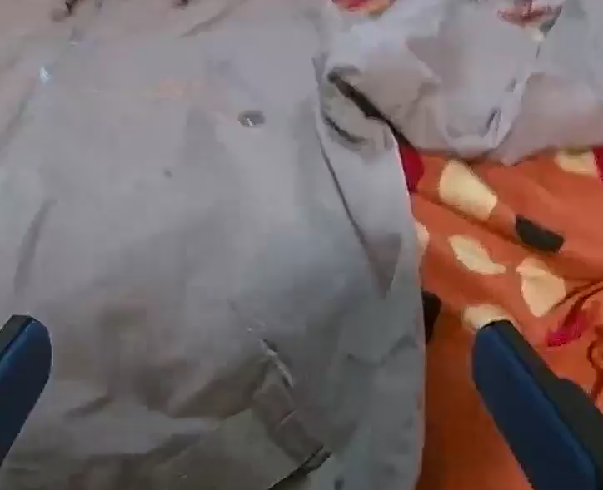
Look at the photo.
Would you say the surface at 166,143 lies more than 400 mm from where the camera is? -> no
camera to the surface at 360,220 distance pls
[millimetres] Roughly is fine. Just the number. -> 218
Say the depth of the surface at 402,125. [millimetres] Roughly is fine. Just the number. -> 239
